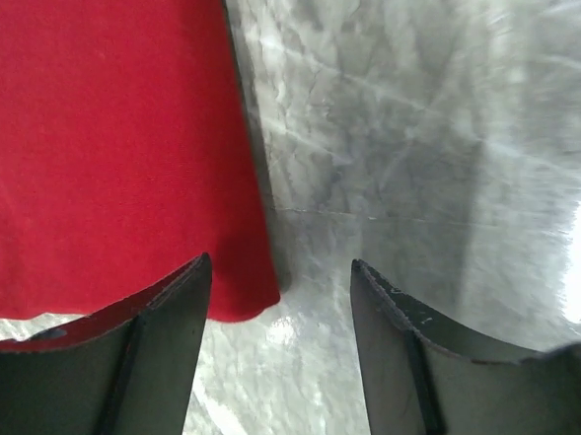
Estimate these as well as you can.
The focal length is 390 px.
Question: distance camera the spot at (173,24)
Don't use digits.
Answer: Sixteen centimetres

Question: Report the depth value at the spot at (158,279). Don't use digits.
Answer: Nineteen centimetres

Question: how far between the spot at (158,279) and the spot at (415,149)
Don't use digits.
Answer: Thirteen centimetres

Question: What's the distance to the spot at (415,149) from the camera position? Don't use digits.
Answer: Fourteen centimetres

Question: Please compute the straight-line distance between the spot at (318,176) and the spot at (498,51). Don't use digits.
Answer: Eight centimetres

Question: How far is the spot at (173,24) from the spot at (8,108)? Don't use digits.
Answer: Twelve centimetres

